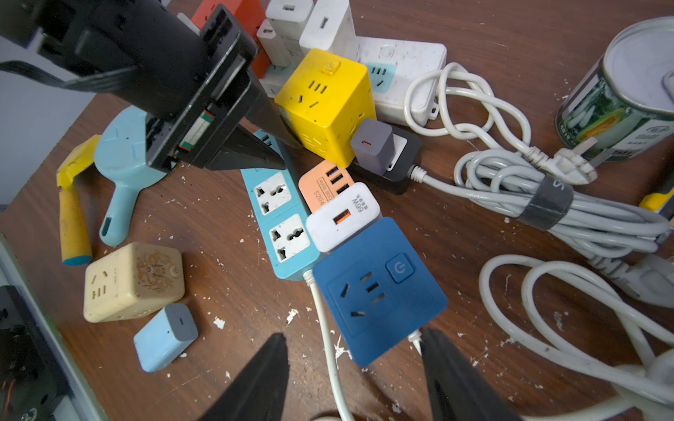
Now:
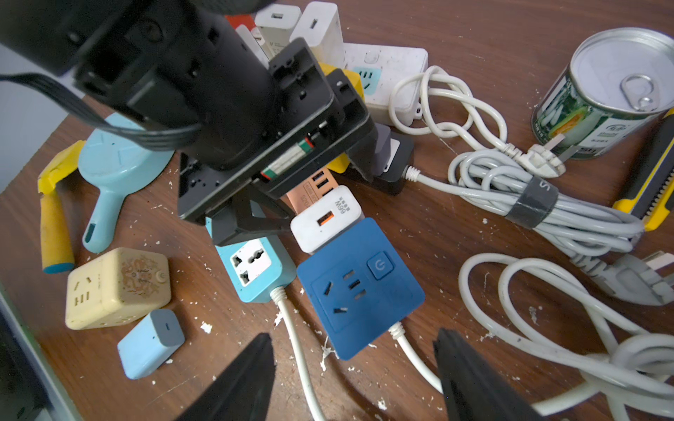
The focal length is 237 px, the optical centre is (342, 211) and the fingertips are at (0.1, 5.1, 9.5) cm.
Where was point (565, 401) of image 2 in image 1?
[593, 415]
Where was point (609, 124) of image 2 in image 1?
[650, 126]
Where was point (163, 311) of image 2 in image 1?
[177, 306]
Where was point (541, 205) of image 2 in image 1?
[556, 205]
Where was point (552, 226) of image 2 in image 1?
[568, 227]
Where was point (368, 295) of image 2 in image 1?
[387, 299]
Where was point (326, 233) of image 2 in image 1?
[342, 232]
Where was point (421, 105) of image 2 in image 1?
[437, 104]
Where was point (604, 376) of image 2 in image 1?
[641, 392]
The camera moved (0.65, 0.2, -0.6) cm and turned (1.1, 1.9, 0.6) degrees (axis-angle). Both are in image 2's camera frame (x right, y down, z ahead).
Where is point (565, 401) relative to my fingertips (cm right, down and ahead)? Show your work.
In image 1: (593, 415)
Lens distortion: small
Corrected for the turn = (593, 415) rotated by (-1.1, -1.9, -0.6) degrees = (583, 413)
Disparity in x = 583 − 565 = 18 px
Pixels from centre = 583 − 342 = 241 px
Depth = (focal length × move right − pixels from centre × move ahead) / disparity = (237 × 0.65 − 241 × (-0.6)) / 18 = (154.05 − (-144.6)) / 18 = 298.65 / 18 = 16.6 cm
Right of the camera ≈ 15.7 cm
Down from the camera ≈ 12.5 cm
Offset = (right, down, depth) − fingertips = (15.7, 12.5, 16.6) − (0.1, 5.1, 9.5) = (15.6, 7.4, 7.1) cm
Between the fingers? no
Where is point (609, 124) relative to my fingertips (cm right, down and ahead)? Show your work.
In image 1: (650, 126)
Lens distortion: small
Corrected for the turn = (650, 126) rotated by (-1.1, -1.9, -0.6) degrees = (627, 131)
Disparity in x = 627 − 609 = 18 px
Pixels from centre = 627 − 342 = 285 px
Depth = (focal length × move right − pixels from centre × move ahead) / disparity = (237 × 0.65 − 285 × (-0.6)) / 18 = (154.05 − (-171)) / 18 = 325.05 / 18 = 18.1 cm
Right of the camera ≈ 20.5 cm
Down from the camera ≈ -6.3 cm
Offset = (right, down, depth) − fingertips = (20.5, -6.3, 18.1) − (0.1, 5.1, 9.5) = (20.4, -11.4, 8.6) cm
Between the fingers? no
